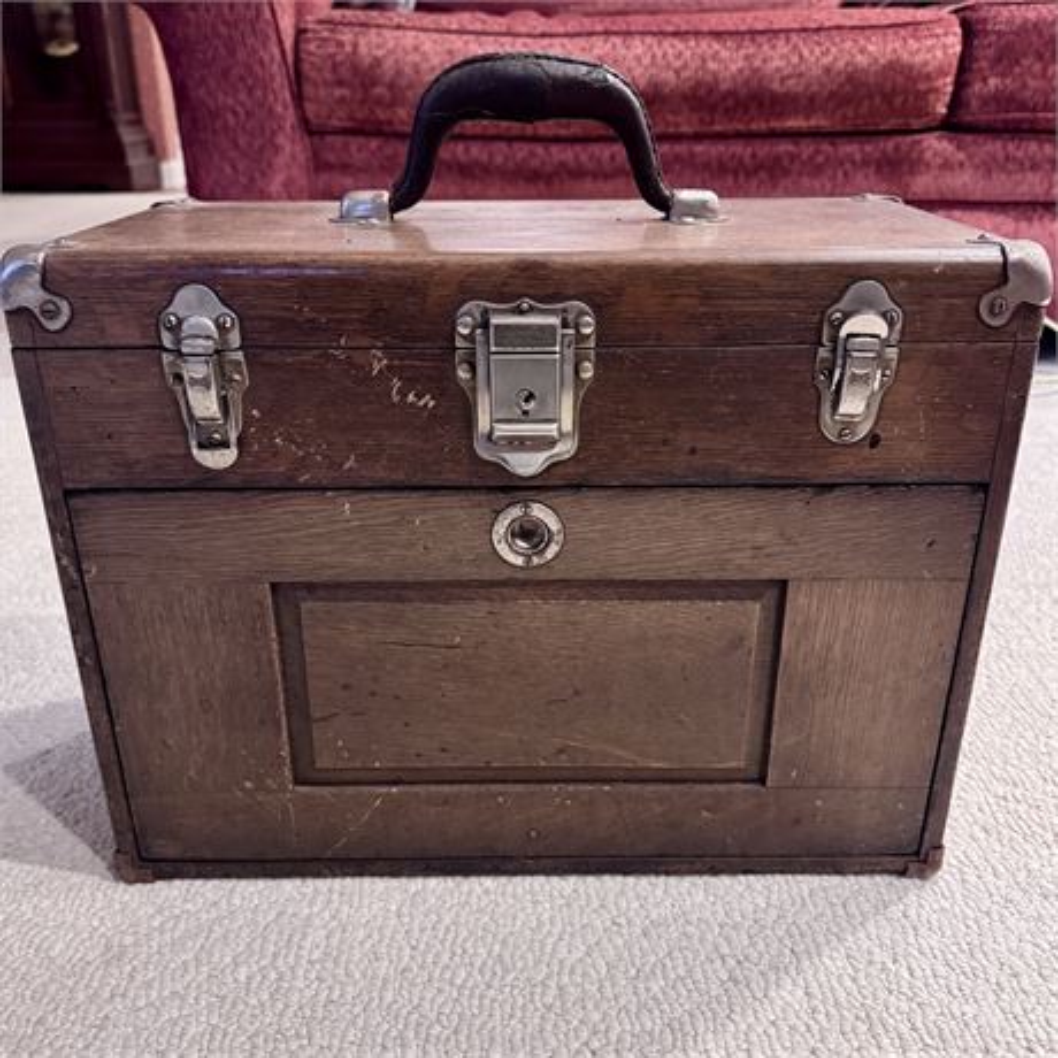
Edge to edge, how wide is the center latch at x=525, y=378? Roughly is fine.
0.06 metres

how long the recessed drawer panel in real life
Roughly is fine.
0.22 metres

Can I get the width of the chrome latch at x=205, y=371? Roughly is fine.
0.03 metres

